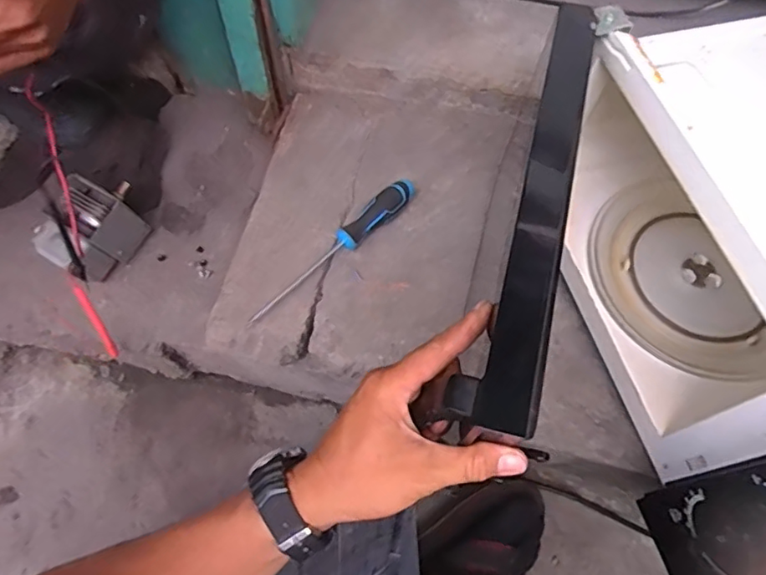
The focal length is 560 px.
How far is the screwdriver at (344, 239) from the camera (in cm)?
66.4
